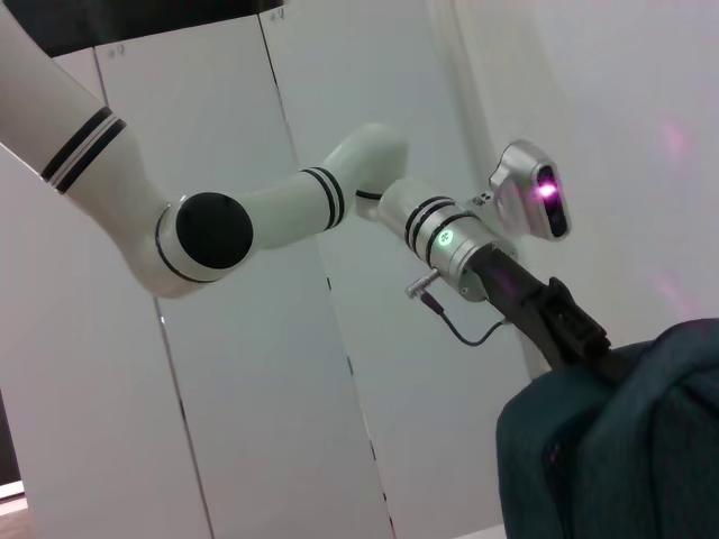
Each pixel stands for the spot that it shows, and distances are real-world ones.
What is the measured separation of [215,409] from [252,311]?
0.748 ft

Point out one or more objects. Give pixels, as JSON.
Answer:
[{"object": "bag", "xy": [618, 448]}]

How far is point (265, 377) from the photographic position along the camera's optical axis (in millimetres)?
1522

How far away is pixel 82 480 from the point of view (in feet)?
4.76

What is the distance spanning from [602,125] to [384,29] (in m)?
0.73

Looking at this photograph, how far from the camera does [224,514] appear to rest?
1.47 m

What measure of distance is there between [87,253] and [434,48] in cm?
88.7

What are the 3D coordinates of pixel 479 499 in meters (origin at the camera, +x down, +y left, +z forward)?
(0.499, -0.244, 1.498)

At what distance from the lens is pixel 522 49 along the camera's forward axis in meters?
1.13

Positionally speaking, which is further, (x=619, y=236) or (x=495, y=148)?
(x=495, y=148)

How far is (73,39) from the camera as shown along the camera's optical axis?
4093mm

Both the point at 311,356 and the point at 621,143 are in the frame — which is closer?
the point at 621,143

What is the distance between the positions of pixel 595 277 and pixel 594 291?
0.03 m

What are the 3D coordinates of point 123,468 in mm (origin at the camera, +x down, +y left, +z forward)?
(420, 520, 1460)

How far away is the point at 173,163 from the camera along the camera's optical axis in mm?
1552

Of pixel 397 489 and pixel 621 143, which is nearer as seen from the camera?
pixel 621 143

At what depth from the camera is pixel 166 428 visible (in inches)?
58.27

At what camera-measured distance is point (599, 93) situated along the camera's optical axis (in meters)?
0.94
